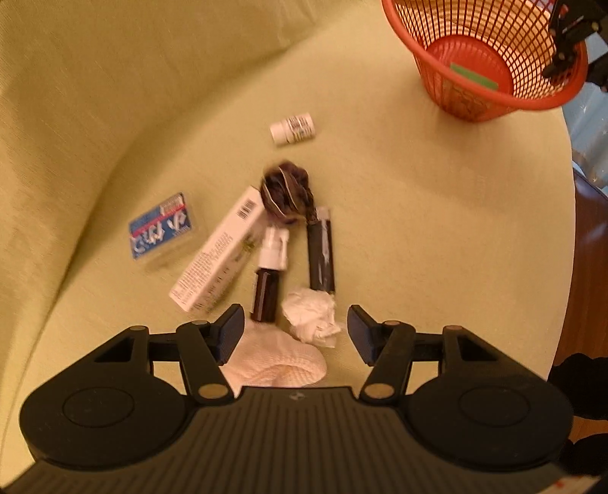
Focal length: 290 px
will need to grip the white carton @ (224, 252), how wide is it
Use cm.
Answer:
About 4.0 centimeters across.
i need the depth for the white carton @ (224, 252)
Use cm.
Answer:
Around 23.9 centimeters.
